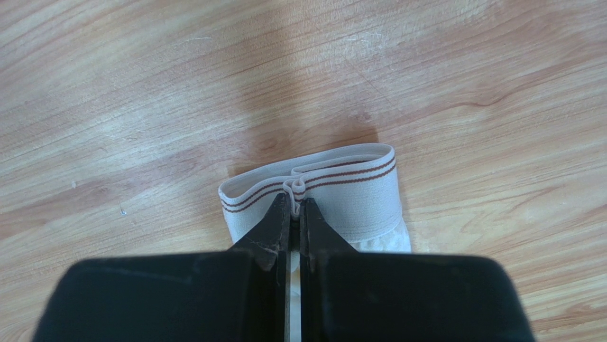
From the lens, the waistband at (x=341, y=186) is about 14.2 centimetres away.
The camera sees the spot at pixel (x=269, y=73) at a depth of 13.2 centimetres.
Of the two, the spot at pixel (x=528, y=213) and the spot at pixel (x=372, y=49), the farther is the spot at pixel (x=528, y=213).
Relative to the camera, the spot at pixel (x=130, y=203) sits at a depth of 16.1 centimetres.
The Euclidean distance from the spot at pixel (x=551, y=163) to the waistband at (x=341, y=186) measures 11.4 centimetres.
Along the camera's viewing axis, the spot at pixel (x=461, y=153) is 15.3 centimetres out.
distance from the spot at pixel (x=526, y=123) to the spot at pixel (x=269, y=73) is roughly 12.6 centimetres
